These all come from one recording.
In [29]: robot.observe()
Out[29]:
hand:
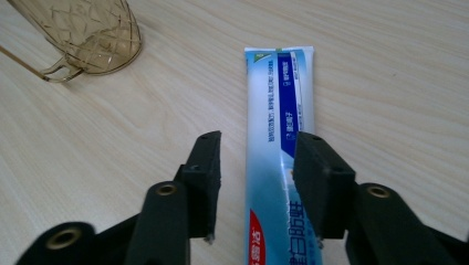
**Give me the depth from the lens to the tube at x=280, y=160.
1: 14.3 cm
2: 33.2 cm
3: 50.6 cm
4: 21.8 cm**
1

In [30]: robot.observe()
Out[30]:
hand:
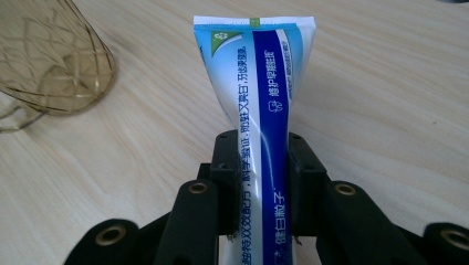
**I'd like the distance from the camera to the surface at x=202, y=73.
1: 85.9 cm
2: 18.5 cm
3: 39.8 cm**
2

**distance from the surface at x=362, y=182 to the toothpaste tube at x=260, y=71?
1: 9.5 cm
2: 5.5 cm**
1

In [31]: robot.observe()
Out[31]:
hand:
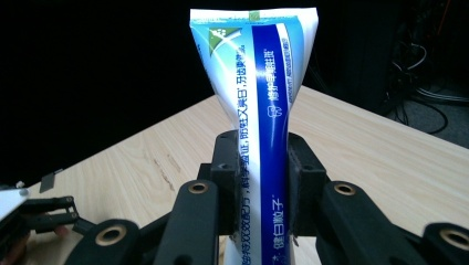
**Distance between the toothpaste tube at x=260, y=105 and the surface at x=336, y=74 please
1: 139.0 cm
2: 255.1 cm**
1

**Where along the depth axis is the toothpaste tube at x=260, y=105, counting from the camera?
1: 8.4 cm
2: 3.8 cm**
1

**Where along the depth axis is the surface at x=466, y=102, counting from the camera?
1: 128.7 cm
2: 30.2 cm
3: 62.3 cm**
1

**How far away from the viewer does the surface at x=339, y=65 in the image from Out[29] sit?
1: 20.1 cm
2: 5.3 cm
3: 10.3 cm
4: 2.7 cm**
1

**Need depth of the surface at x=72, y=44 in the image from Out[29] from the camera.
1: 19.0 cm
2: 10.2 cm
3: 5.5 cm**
1

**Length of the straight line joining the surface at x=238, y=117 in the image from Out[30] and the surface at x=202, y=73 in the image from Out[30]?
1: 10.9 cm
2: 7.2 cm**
1

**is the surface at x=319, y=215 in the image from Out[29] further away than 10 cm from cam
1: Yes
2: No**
2

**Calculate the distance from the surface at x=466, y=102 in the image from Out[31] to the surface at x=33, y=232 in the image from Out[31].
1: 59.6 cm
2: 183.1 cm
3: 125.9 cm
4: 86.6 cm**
2

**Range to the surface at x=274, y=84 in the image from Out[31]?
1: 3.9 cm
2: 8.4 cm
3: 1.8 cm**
2

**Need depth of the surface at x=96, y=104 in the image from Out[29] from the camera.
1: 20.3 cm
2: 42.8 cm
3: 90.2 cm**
1

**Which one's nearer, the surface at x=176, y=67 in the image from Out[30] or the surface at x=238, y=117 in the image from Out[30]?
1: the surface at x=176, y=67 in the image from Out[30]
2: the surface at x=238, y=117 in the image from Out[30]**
2

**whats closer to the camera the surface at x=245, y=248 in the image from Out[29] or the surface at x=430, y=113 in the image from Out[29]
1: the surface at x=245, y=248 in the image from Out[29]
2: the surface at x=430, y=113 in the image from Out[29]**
1

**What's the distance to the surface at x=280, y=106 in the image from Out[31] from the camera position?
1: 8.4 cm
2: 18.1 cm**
1

